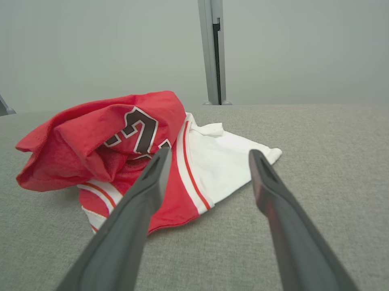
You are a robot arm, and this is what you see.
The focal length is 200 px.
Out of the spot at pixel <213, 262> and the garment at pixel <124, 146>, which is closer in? The spot at pixel <213, 262> is nearer.
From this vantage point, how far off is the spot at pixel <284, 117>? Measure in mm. I'd say 328mm.
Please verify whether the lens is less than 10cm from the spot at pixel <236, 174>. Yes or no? no
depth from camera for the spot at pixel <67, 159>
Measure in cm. Roughly 18.8cm.
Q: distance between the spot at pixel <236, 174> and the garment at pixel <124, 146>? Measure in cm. They're about 12.3cm apart.
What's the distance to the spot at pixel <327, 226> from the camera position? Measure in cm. Depth: 16.1cm.
